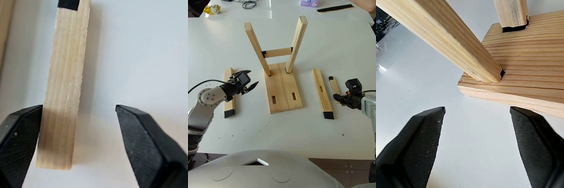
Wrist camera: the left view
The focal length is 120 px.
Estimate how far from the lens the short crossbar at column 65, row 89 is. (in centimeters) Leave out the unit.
9.2

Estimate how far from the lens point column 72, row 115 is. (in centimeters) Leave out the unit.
9.0

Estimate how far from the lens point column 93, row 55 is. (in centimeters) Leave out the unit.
11.9

